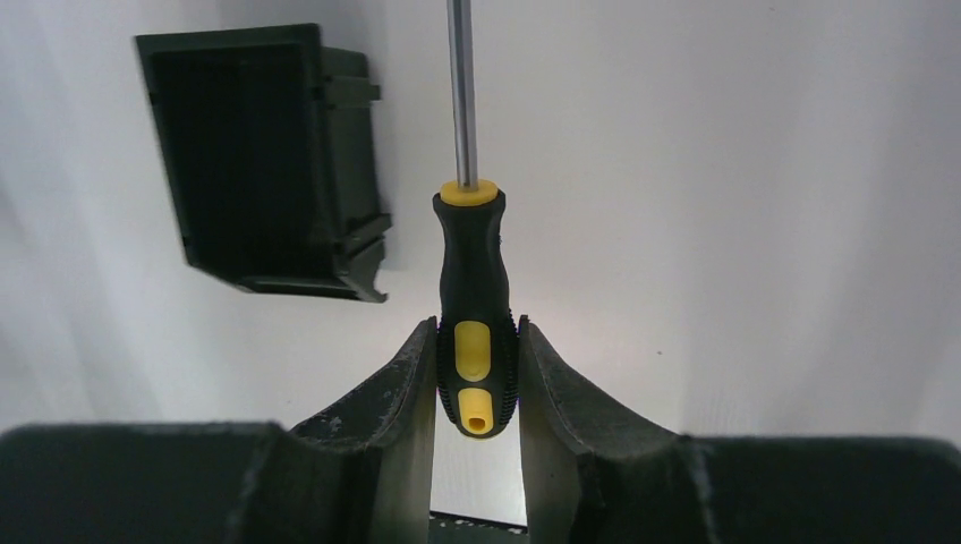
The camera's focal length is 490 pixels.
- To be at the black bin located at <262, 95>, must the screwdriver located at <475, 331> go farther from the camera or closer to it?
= farther
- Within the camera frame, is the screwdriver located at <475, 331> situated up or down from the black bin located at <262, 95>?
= down
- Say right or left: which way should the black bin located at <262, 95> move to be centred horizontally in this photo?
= right
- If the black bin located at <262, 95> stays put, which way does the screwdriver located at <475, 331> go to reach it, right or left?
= left
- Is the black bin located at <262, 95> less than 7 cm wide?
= nope
